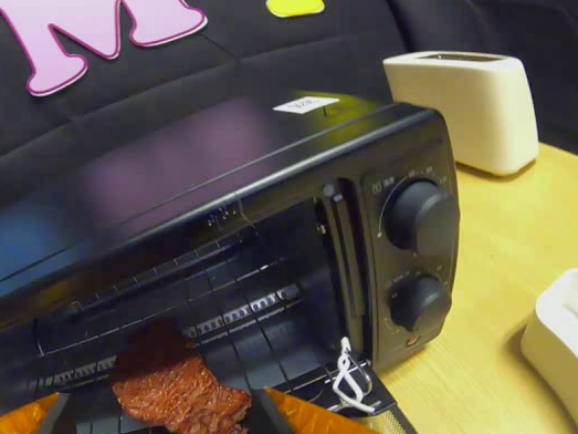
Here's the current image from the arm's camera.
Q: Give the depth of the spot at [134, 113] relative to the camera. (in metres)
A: 0.590 m
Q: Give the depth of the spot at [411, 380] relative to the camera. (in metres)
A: 0.229 m
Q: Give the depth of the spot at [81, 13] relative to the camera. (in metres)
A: 0.486 m
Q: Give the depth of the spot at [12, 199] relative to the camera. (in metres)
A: 0.511 m
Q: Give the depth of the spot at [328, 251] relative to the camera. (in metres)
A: 0.164 m
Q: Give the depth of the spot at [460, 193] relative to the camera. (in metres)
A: 0.454 m
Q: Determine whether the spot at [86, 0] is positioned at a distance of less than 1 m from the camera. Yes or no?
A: Yes
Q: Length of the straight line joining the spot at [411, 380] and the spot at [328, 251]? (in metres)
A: 0.150 m
